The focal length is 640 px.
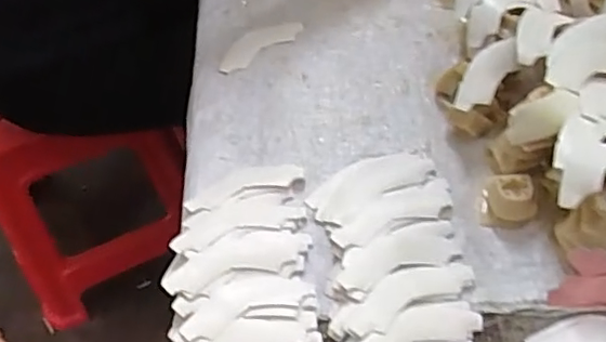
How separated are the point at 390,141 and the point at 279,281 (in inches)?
7.81

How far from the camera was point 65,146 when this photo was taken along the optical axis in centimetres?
93.5

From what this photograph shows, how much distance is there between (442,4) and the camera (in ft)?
2.575

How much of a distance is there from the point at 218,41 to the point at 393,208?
306mm

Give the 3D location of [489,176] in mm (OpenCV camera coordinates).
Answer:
(178, 6, 604)

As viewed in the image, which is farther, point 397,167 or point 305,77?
point 305,77

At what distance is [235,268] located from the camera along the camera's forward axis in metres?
0.557

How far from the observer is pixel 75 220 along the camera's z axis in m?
1.513

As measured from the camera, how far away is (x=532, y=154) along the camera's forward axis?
588 millimetres

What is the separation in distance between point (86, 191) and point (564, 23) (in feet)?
3.808

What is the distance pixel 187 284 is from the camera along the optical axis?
1.780 feet

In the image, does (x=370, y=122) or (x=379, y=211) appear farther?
(x=370, y=122)

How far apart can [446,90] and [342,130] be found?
119 mm

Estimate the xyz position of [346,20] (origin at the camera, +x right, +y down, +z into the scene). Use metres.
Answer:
(0.054, -0.185, 0.780)

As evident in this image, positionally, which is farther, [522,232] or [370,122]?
[370,122]

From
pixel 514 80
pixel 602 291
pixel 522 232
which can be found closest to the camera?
pixel 602 291

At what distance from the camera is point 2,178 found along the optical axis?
0.950 m

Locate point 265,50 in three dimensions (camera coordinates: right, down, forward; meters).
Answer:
(-0.044, -0.142, 0.748)

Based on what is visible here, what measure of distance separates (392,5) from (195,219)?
37.9cm

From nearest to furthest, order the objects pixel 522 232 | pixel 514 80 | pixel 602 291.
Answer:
pixel 602 291, pixel 522 232, pixel 514 80

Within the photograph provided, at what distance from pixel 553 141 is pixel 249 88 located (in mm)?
327

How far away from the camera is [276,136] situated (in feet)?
2.181

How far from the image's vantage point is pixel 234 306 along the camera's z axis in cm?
53.8
